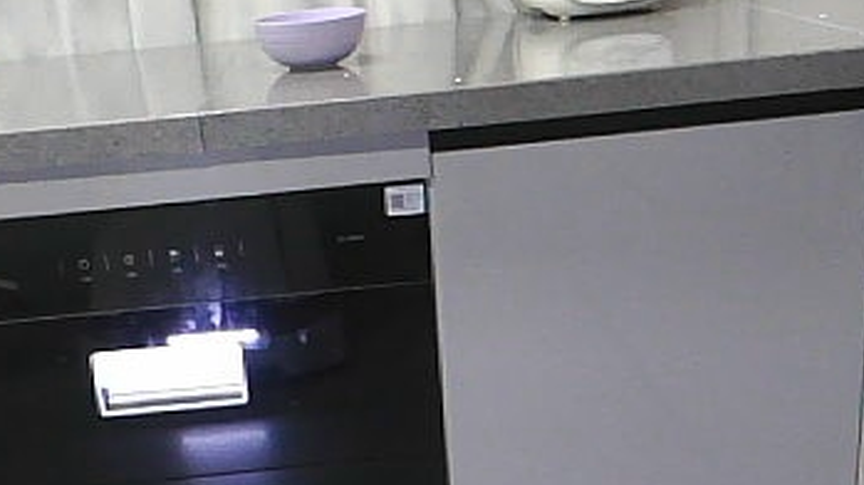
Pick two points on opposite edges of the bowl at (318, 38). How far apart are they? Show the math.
True size ~ 11.2 cm
Edge pixels: (258, 38), (357, 38)
Size in the image = 357 - 258 = 99 px
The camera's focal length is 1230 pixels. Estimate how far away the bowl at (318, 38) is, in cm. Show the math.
Depth = focal length * true size / size in the image = 1230 * 11.2 / 99 = 139.2 cm
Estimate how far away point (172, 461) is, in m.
1.378
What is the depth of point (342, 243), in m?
1.289
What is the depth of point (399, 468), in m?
1.391
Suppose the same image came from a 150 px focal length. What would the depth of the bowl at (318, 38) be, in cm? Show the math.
Depth = focal length * true size / size in the image = 150 * 11.2 / 99 = 17.0 cm
